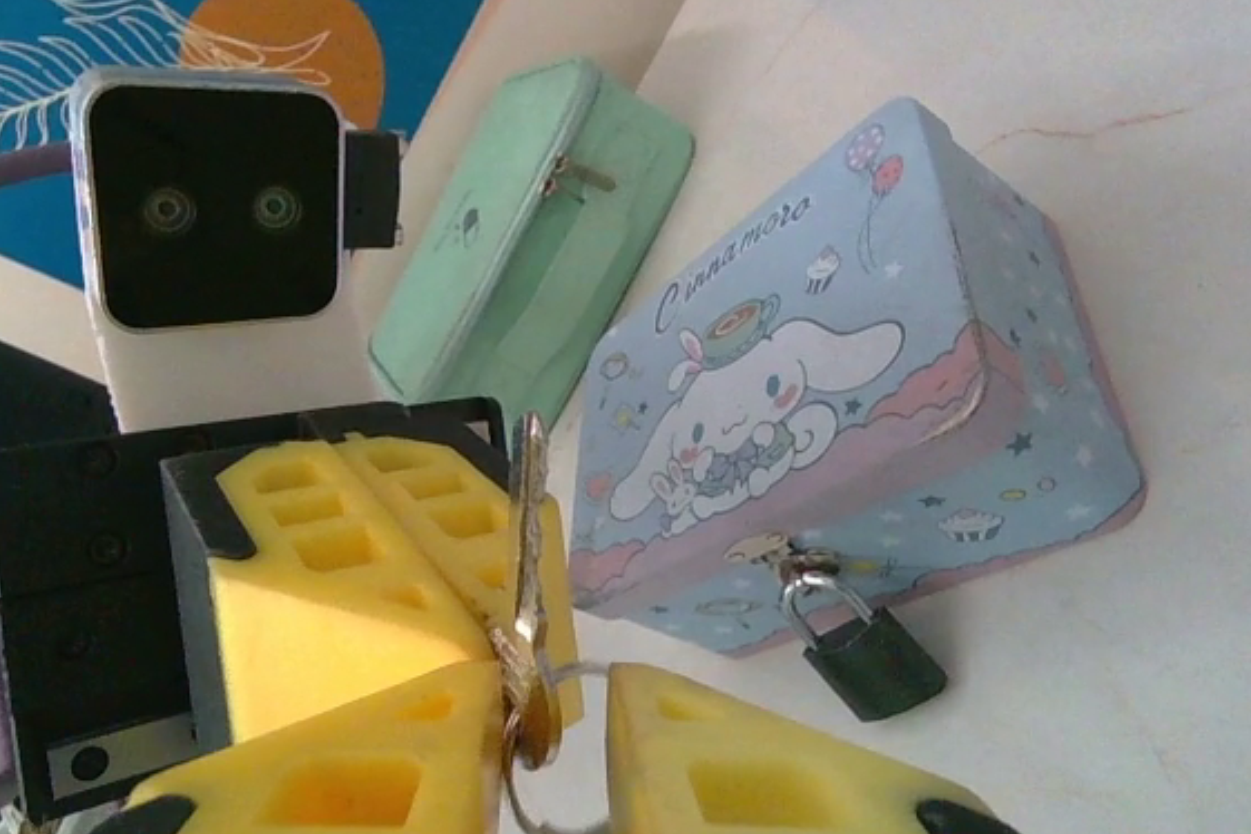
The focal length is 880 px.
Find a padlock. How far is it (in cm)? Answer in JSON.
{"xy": [868, 658], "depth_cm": 26.2}
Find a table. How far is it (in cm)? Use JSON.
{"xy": [1082, 745], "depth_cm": 22.3}
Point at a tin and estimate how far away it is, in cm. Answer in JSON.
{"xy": [859, 371], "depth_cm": 24.2}
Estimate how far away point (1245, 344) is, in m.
0.230
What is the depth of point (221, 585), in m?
0.104
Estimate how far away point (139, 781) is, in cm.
15.5
